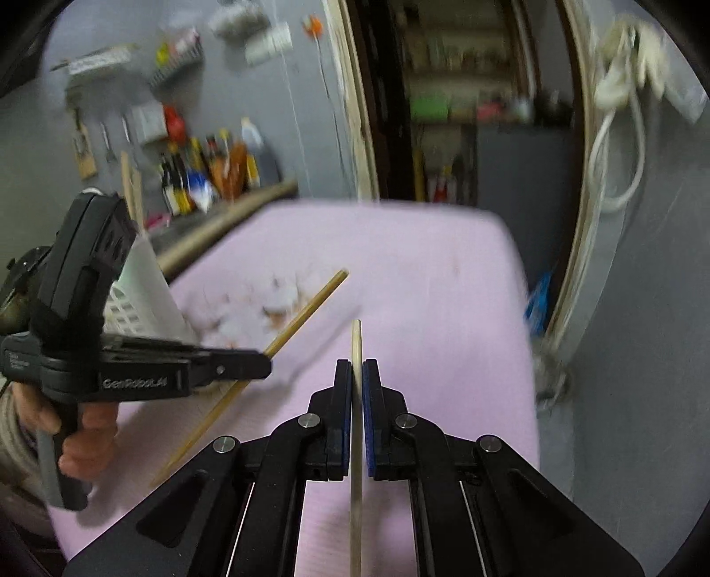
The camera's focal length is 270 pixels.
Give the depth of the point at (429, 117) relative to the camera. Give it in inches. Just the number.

58.5

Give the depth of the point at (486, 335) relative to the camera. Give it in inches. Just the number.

7.8

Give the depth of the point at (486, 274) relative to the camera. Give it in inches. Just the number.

10.5

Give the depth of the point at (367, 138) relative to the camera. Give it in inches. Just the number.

28.4

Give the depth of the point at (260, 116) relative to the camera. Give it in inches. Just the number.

28.4

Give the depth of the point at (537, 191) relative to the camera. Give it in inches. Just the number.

34.5

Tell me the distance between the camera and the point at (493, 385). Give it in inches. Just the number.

6.4

